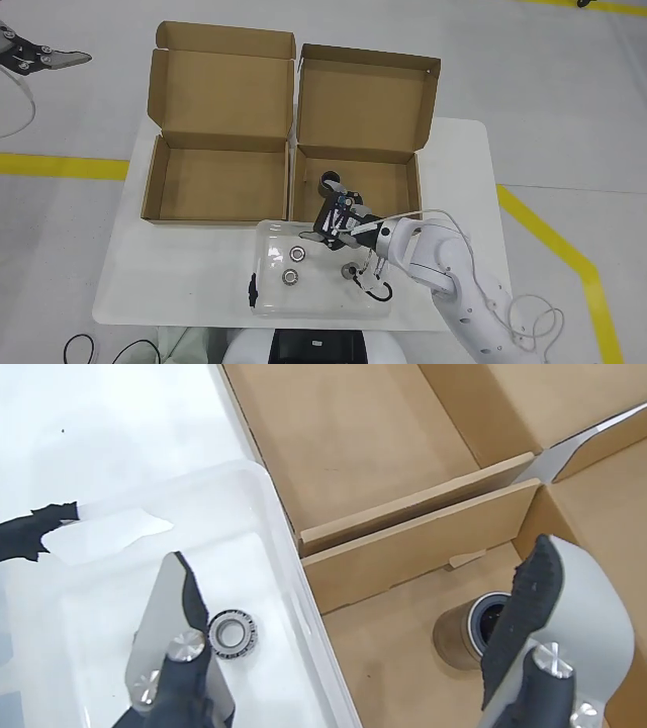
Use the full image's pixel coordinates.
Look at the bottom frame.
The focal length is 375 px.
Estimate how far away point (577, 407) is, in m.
0.30
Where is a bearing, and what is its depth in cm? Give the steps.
Position in the image: (235, 631)
Endpoints: (233, 609), (233, 658)
Apparent size = 658 - 609 = 49 px
Real size ≈ 3.6 cm
Distance from the camera = focal length × real size / apparent size = 375 × 3.6 / 49 = 27.6 cm
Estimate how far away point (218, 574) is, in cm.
31.1
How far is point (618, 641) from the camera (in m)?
0.08
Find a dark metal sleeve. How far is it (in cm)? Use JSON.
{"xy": [461, 635], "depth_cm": 25.6}
